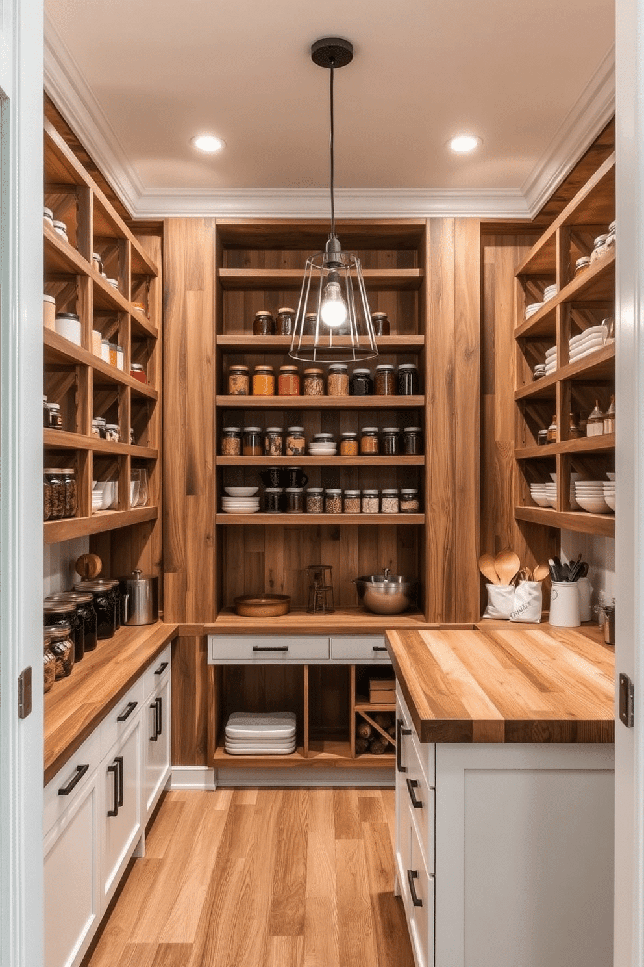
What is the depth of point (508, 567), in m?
3.457
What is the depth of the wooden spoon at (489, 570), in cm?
348.4
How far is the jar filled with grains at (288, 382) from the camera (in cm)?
355.7
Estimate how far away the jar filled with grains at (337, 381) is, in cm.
352.7
